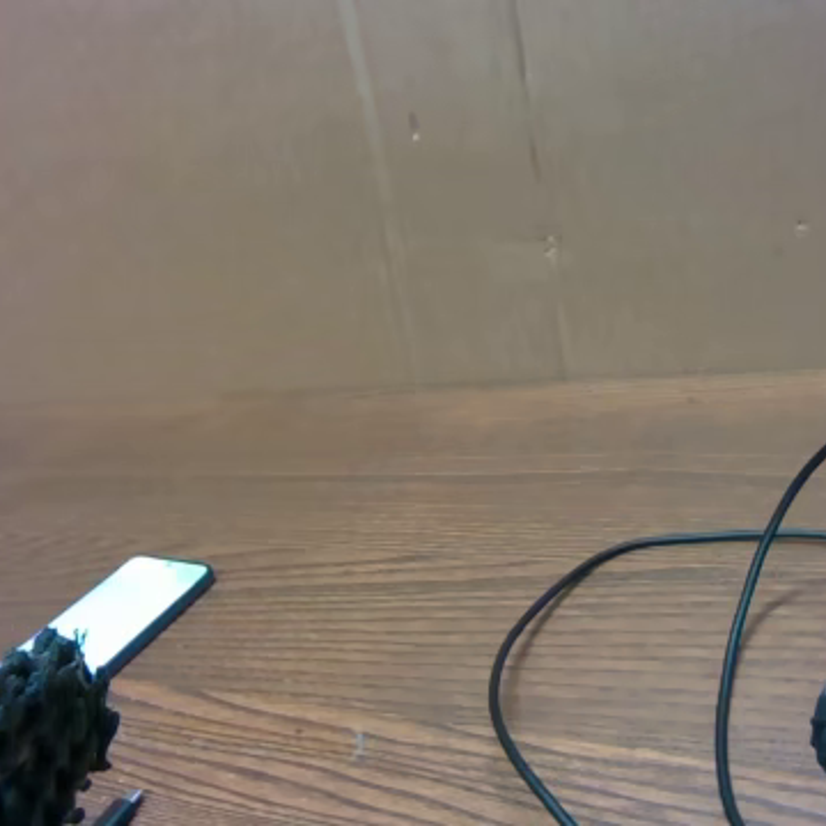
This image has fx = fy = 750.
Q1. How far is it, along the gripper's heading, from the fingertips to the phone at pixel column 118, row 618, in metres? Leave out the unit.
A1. 0.27

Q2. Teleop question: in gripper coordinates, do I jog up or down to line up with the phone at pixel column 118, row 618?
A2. down

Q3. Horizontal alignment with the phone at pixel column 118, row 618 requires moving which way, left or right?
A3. left

